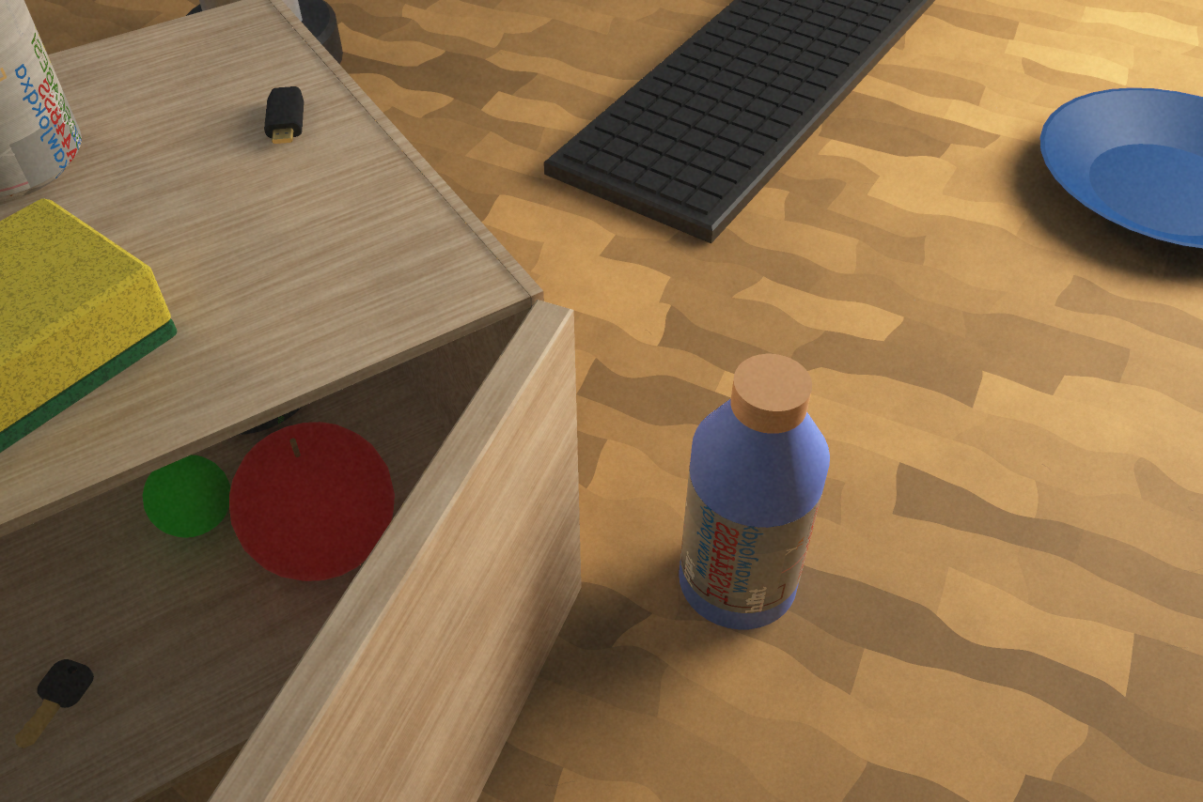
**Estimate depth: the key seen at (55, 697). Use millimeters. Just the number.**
461

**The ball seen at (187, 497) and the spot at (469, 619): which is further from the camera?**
ball seen at (187, 497)

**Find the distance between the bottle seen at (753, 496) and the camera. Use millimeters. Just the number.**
419

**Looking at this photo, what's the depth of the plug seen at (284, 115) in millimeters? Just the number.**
433

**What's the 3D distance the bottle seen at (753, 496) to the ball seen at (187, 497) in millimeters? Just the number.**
263

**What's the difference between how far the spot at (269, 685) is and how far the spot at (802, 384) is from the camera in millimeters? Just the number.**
62

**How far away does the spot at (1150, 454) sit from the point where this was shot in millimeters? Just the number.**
561

